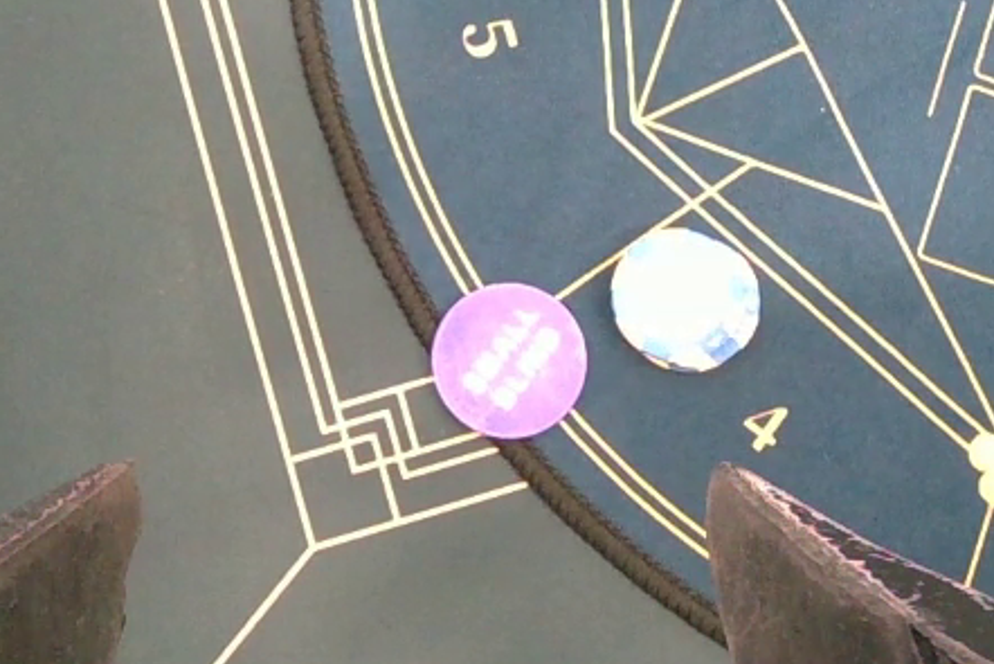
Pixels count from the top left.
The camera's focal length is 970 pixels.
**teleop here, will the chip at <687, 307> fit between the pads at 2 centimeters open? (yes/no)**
no

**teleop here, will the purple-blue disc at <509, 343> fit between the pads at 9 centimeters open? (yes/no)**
yes

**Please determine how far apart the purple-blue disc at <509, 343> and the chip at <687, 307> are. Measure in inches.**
Roughly 2.1 inches.

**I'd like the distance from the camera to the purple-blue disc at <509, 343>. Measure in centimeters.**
It's 29.6 centimeters away.

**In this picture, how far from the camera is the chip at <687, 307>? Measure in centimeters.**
Roughly 29.0 centimeters.

